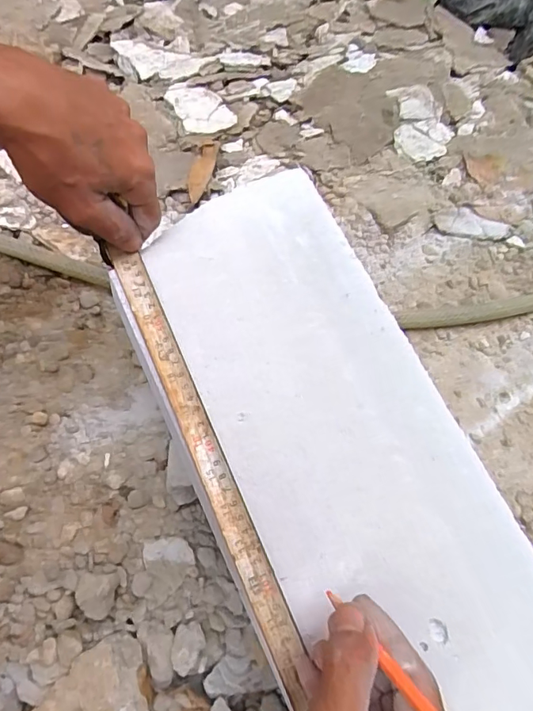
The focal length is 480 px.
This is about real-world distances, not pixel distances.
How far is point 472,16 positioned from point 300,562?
0.89 metres

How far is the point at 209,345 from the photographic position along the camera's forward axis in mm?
365

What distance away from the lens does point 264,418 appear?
1.157ft

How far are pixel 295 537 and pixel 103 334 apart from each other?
1.054ft

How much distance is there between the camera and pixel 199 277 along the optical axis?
0.38 metres

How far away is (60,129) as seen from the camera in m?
0.28

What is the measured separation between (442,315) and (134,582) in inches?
17.14

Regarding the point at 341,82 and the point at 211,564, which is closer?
the point at 211,564

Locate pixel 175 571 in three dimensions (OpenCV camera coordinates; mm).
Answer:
(-85, 202, 439)

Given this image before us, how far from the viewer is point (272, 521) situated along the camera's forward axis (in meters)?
0.33

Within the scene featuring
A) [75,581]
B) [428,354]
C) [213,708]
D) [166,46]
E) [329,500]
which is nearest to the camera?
[329,500]

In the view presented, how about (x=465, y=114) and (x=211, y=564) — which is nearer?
(x=211, y=564)

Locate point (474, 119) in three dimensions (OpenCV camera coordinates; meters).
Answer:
(0.289, -0.329, 0.694)

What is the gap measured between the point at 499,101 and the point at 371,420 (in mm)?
583

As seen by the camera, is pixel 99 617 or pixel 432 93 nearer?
pixel 99 617

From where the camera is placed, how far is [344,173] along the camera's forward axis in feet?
2.17

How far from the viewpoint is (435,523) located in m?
0.35

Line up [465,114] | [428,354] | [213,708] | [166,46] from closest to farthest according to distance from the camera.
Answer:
[213,708]
[428,354]
[465,114]
[166,46]

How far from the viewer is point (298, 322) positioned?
0.39 meters

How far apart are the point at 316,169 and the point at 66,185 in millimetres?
441

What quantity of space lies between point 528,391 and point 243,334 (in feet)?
1.16

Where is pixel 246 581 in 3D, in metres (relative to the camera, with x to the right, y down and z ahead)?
(-0.013, 0.148, 0.311)

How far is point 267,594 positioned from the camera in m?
0.31
